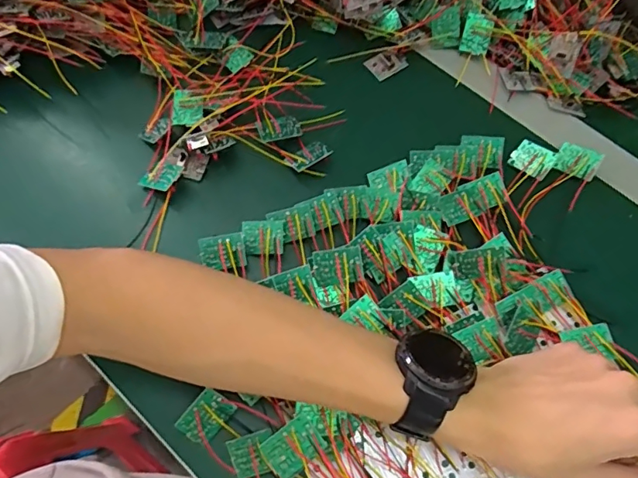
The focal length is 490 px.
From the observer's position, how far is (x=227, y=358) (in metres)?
0.29

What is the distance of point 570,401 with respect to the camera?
29.1cm

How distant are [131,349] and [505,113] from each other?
37.4 cm

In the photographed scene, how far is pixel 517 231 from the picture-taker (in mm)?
408

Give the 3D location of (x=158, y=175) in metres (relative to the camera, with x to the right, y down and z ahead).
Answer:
(-0.133, -0.052, 0.408)

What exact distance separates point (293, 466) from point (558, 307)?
9.10 inches

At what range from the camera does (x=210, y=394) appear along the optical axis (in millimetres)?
334

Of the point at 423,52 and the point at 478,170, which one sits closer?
the point at 478,170

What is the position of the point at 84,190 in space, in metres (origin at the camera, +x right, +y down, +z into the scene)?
(-0.209, -0.043, 0.441)

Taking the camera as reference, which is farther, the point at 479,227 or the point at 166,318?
the point at 479,227

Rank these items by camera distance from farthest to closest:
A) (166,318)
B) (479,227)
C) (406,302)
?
(479,227) → (406,302) → (166,318)

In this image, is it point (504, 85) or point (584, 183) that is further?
point (504, 85)

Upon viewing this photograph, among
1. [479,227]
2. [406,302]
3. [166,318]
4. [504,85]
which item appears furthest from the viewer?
[504,85]

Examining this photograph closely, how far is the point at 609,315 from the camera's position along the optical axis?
390mm

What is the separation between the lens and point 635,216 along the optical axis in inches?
16.41

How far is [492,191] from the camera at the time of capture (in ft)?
1.34

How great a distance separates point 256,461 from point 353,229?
185 millimetres

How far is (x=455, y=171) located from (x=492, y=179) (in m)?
0.03

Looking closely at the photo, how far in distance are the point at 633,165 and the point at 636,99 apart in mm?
96

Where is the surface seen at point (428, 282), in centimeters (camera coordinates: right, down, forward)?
(8.2, 3.3, 37.1)

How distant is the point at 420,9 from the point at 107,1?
0.29 meters

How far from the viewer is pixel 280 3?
1.545ft

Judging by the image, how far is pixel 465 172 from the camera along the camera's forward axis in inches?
16.42
